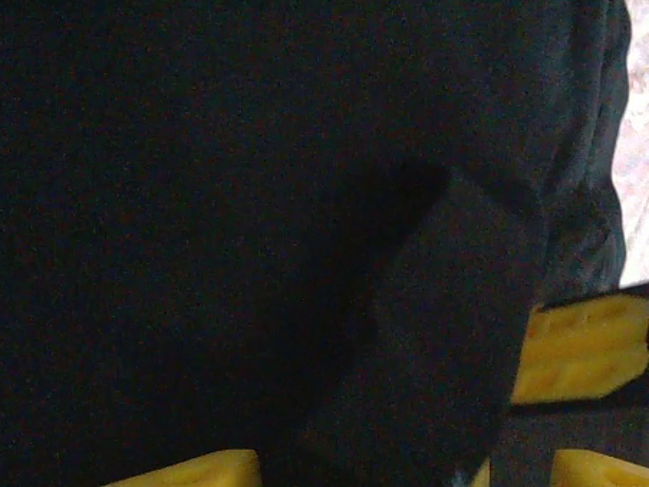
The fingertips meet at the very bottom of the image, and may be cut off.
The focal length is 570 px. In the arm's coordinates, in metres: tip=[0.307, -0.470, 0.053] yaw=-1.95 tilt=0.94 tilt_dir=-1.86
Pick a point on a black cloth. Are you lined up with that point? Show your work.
Black cloth: at (267, 175)
Going straight down, the gripper lands at: (298, 424)
Gap right in the image ≈ 0.000 m
Gap up in the image ≈ 0.048 m
Image right, in the arm's axes = (cos(yaw), sin(yaw)) = (cos(-1.95), sin(-1.95)) = (-0.370, -0.929)
Image up, in the arm's axes = (-sin(yaw), cos(yaw)) = (0.929, -0.370)
Move = gap right × image right + gap up × image up = 0.000 × (-0.370, -0.929) + 0.048 × (0.929, -0.370) = (0.045, -0.018) m
Goal = tip + move = (0.307, -0.470) + (0.045, -0.018) = (0.352, -0.488) m
Distance to move = √(0.045² + (-0.018)²) = 0.048 m
Lined up (within 0.02 m)? 0.048 ≥ 0.02, so no
